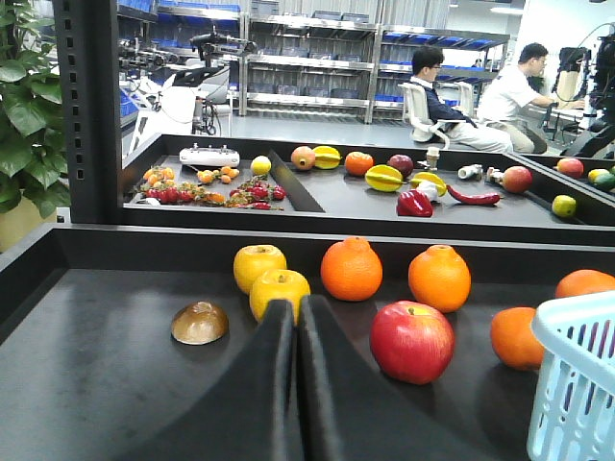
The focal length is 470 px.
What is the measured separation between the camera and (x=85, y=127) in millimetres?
737

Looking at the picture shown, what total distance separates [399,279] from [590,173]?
115.4 centimetres

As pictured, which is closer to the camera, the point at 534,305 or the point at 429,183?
the point at 534,305

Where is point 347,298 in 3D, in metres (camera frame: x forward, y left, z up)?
(0.723, -0.080, -0.136)

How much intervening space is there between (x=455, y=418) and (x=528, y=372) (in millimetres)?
149

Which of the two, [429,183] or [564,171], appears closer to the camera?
[429,183]

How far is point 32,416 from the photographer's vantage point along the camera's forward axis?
0.456 metres

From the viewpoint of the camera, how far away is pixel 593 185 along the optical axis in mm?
1560

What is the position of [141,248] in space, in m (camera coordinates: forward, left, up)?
(0.766, 0.243, -0.064)

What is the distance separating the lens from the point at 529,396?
21.70 inches

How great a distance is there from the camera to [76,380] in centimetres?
51.0

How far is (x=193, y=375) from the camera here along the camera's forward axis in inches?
21.17

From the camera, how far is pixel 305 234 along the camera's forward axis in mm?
801

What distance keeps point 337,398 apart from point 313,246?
0.717m

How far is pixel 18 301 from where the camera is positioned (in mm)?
637

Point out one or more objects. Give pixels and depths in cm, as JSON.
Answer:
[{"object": "basket", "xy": [577, 383], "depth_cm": 38.9}]

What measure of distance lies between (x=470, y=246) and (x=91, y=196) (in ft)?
2.064
